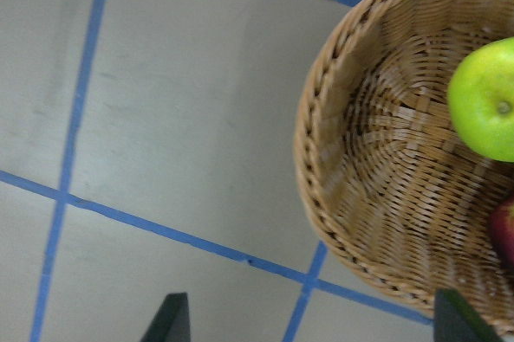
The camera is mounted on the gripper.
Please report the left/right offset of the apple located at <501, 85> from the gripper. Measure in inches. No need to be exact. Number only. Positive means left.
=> -5
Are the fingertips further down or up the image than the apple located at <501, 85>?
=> Down
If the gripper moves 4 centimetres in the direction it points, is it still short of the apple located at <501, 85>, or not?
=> Yes
